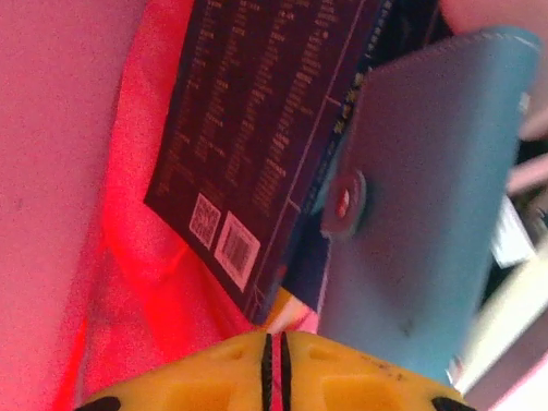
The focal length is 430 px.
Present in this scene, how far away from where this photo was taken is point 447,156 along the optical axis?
0.11 m

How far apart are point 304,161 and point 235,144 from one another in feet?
0.17

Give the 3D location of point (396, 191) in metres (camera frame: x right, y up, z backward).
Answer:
(0.037, 0.004, -0.129)

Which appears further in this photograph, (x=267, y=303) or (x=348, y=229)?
(x=267, y=303)

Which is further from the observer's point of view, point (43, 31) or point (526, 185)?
point (43, 31)

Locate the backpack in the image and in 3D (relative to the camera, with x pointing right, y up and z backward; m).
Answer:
[25,142], at (-0.152, 0.039, -0.258)

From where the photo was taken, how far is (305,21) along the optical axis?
190 mm

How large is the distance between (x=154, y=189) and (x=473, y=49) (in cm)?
22.6

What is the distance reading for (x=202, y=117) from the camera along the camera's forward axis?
249 mm

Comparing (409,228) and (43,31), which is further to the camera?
(43,31)

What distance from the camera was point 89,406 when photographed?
0.06m

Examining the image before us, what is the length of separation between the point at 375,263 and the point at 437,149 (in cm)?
3.9

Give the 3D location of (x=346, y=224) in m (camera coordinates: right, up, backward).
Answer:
(0.025, -0.006, -0.146)

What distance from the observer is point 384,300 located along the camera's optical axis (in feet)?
0.41

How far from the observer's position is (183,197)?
26.4 centimetres

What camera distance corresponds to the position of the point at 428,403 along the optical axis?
0.06 meters

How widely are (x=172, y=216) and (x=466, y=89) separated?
8.01 inches

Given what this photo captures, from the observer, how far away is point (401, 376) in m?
0.07
